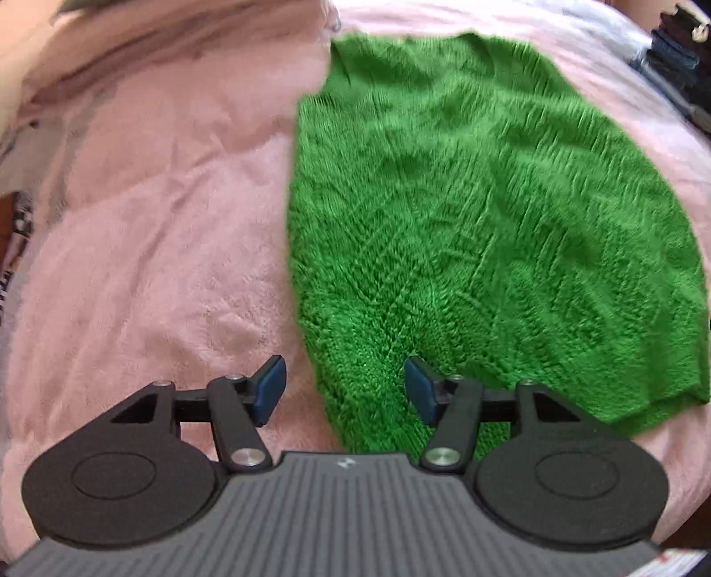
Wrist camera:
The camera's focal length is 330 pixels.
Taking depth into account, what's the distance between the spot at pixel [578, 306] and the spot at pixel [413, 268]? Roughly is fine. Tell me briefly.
My estimate is 5 inches.

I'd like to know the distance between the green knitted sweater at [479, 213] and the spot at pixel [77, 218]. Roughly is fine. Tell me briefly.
Roughly 16 inches in a straight line.

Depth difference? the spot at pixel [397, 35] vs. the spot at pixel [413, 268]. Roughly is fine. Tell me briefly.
Around 7 inches, I think.

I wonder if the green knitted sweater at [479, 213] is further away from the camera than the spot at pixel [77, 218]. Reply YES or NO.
NO.

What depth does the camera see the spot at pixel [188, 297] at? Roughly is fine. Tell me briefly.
The depth is 8 inches.

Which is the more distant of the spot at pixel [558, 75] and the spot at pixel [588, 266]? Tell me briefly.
It would be the spot at pixel [558, 75].

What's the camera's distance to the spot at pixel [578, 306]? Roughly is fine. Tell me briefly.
The camera is 7 inches from the spot at pixel [578, 306].

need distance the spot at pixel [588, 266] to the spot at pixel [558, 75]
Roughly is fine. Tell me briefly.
The distance is about 12 inches.

